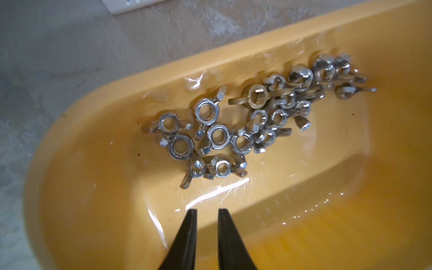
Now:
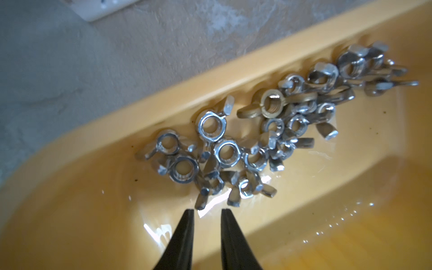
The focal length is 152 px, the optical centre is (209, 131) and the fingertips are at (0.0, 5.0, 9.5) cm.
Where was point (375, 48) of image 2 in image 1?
[341, 58]
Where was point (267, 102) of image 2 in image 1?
[253, 95]
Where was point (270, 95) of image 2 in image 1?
[256, 89]
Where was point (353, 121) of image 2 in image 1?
[326, 120]
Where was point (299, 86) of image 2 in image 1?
[280, 84]
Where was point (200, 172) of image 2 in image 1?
[194, 150]
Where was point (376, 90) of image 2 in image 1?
[344, 93]
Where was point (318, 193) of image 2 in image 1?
[296, 181]
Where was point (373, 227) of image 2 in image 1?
[342, 214]
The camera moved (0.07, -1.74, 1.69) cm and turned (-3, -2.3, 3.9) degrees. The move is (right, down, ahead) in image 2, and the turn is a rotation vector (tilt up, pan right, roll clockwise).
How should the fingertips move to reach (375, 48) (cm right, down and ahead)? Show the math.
In image 1: (341, 58)
Lens distortion: small
Without the rotation = (341, 58) rotated by (3, 2.3, -3.9) degrees = (350, 35)
Shift in x = 350 - 375 = -25 px
Pixels from centre = 350 - 209 = 141 px
Depth = (focal length * move right - pixels from centre * move ahead) / shift = (152 * 0.07 - 141 * 1.69) / (-25) = (10.64 - 238.29) / (-25) = -227.65 / (-25) = 9.1 cm
Right of the camera ~ 10.0 cm
Down from the camera ~ -4.7 cm
Offset = (right, down, depth) - fingertips = (10.0, -4.7, 9.1) - (0.0, 5.0, 9.5) = (10.0, -9.7, -0.4) cm
Between the fingers? no
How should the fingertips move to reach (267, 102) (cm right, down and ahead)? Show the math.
In image 1: (253, 95)
Lens distortion: small
Without the rotation = (253, 95) rotated by (3, 2.3, -3.9) degrees = (257, 83)
Shift in y = 83 - 102 = -19 px
Pixels from centre = 83 - 131 = -48 px
Depth = (focal length * move down - pixels from centre * move ahead) / shift = (152 * (-1.74) - (-48) * 1.69) / (-19) = (-264.48 - (-81.12)) / (-19) = -183.36 / (-19) = 9.7 cm
Right of the camera = (x - centre x) * depth / focal length = (267 - 209) * 9.7 / 152 = 3.7 cm
Down from the camera = (y - centre y) * depth / focal length = (102 - 131) * 9.7 / 152 = -1.9 cm
Offset = (right, down, depth) - fingertips = (3.7, -1.9, 9.7) - (0.0, 5.0, 9.5) = (3.7, -6.9, 0.2) cm
Between the fingers? no
